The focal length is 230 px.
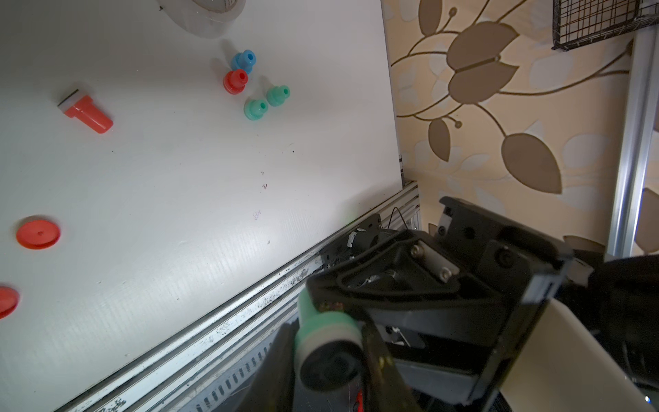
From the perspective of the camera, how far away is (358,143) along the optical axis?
51.7cm

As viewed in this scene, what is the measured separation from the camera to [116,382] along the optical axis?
0.872 ft

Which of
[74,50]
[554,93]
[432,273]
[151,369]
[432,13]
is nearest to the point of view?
[432,273]

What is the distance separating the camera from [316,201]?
0.450m

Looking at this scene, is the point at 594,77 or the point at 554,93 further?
the point at 554,93

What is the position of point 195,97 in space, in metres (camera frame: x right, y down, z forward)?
(-0.174, -0.132, 0.300)

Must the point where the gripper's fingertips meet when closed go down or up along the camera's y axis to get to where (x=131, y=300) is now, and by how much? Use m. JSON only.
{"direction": "down", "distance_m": 0.054}

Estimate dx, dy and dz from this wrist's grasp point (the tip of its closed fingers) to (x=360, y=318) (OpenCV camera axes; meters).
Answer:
(0.013, -0.005, 0.003)

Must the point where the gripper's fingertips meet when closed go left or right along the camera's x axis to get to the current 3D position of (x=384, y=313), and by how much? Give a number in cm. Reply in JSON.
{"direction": "right", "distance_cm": 2.4}

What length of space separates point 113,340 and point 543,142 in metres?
0.777

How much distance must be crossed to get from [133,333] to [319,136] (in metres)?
0.382

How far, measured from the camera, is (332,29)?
445mm

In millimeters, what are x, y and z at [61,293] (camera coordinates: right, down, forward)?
(-272, 84, 234)

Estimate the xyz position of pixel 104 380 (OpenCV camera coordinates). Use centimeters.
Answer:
(-25.7, 18.8, 26.3)

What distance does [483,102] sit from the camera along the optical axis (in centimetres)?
53.2

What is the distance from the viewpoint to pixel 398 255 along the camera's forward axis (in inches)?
5.43

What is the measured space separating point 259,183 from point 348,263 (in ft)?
0.938

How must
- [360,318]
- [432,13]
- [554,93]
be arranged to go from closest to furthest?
[360,318]
[554,93]
[432,13]

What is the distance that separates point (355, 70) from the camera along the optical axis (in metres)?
0.494

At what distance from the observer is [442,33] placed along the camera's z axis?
54.5cm

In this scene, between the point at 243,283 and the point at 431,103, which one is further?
the point at 431,103

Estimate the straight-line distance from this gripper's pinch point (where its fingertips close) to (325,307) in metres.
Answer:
0.011

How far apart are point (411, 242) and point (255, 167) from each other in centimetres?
28.6

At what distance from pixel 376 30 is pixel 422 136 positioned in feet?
0.918

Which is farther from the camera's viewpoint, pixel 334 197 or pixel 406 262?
pixel 334 197

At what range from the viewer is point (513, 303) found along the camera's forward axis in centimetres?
10.7

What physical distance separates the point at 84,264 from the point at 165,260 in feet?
0.235
